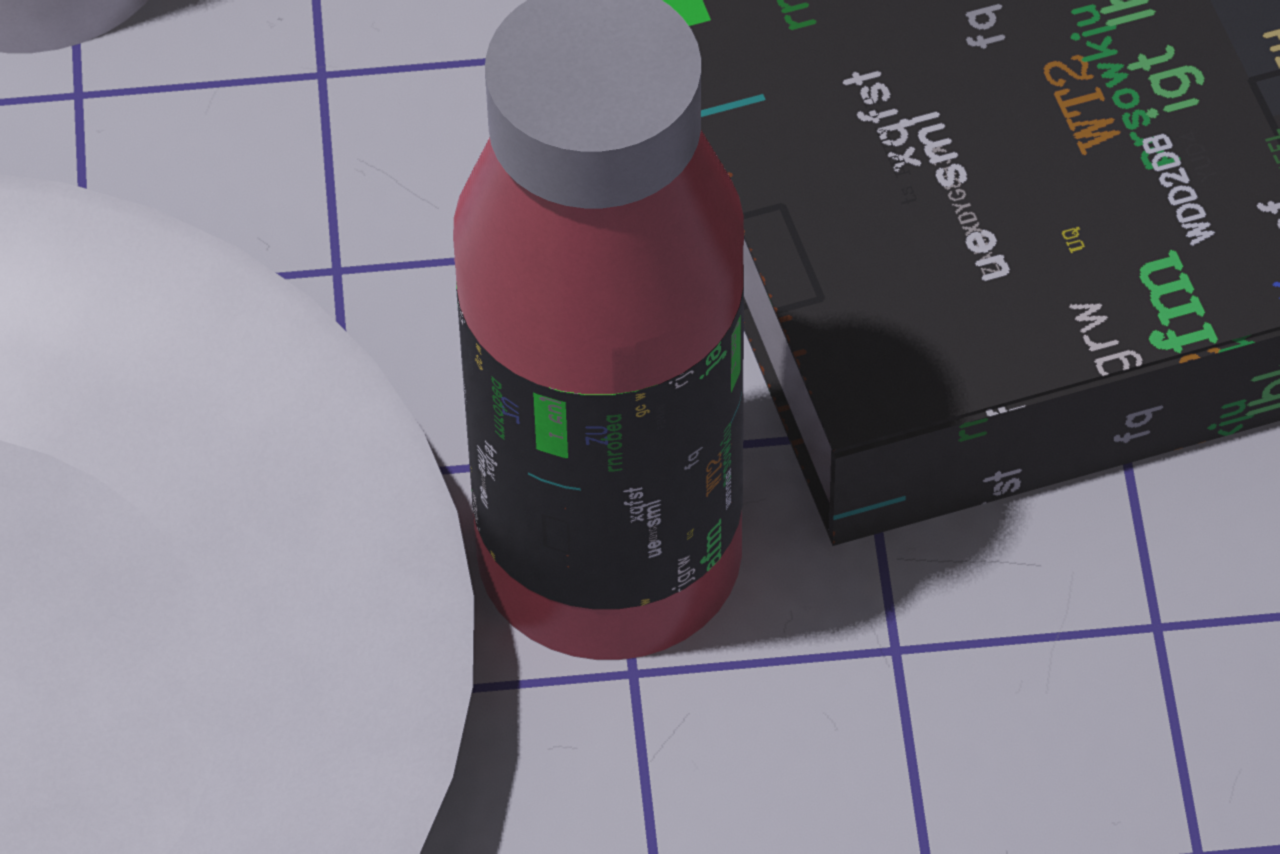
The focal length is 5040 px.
**Question:** Distance of the bottle seen at (601,333) relative to point (1250,332)? (in metres) Digits only.
**Answer:** 0.125

**Question:** Camera distance of the bottle seen at (601,333)? (in metres) Digits only.
**Answer:** 0.716

**Question:** Give me the direct distance from point (968,590) to point (138,769). (in metres) Digits only.
**Answer:** 0.133

**Question:** Measure how far point (1276,102) and point (132,258) are from each other. (in metres) Digits only.
**Answer:** 0.186

**Question:** What distance separates point (726,149) from the camera? (in metres) Digits only.
**Answer:** 0.811

**Question:** What's the range from the camera to point (604,0)? (in metres) Digits only.
**Answer:** 0.705

